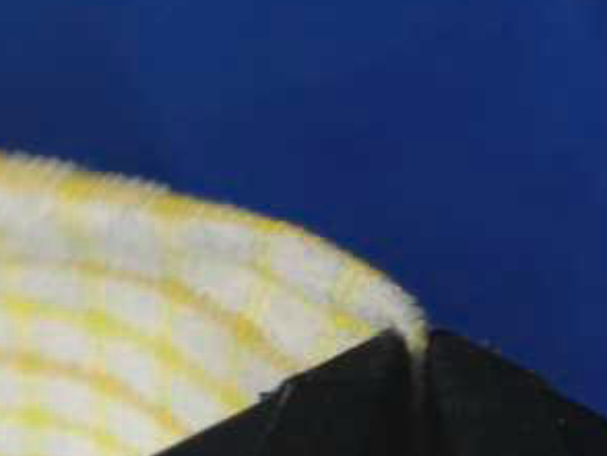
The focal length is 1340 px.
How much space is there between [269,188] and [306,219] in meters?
0.012

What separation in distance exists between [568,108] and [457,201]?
0.038 meters

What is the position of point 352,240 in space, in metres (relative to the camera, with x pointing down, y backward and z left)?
(0.003, -0.312, -0.011)

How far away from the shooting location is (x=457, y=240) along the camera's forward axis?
0.311 meters

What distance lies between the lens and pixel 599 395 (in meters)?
0.295

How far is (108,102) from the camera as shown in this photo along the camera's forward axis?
33.0 centimetres

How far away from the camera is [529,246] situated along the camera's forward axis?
1.016 ft

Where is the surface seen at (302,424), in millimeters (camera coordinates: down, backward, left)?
(16, -112, 0)

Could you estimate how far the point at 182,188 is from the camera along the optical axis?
12.59 inches

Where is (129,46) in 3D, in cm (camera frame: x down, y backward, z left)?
(-4.4, -33.6, 4.2)

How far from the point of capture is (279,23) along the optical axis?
0.337 m

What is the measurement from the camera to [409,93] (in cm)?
32.7

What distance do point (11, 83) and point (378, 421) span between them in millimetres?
236

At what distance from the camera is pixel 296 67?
0.332 metres

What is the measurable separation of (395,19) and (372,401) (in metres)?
0.228

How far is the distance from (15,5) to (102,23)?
22 millimetres

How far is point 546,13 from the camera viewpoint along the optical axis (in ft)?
1.102
